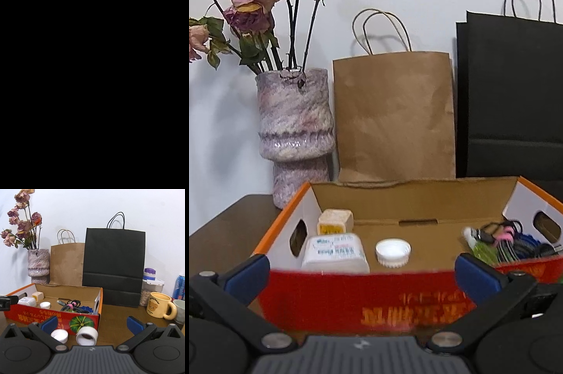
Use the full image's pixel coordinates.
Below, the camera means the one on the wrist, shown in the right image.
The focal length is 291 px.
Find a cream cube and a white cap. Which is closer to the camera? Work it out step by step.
Cream cube: at (335, 221), depth ≈ 37.5 cm
White cap: at (393, 252), depth ≈ 32.7 cm
Compare the depths: 32.7 < 37.5
Closer: white cap
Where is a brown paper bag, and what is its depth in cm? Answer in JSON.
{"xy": [394, 119], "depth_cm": 47.0}
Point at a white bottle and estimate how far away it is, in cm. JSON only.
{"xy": [334, 253], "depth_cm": 27.6}
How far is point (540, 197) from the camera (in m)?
0.339
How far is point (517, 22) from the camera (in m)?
0.353
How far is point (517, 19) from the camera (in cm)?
35.3
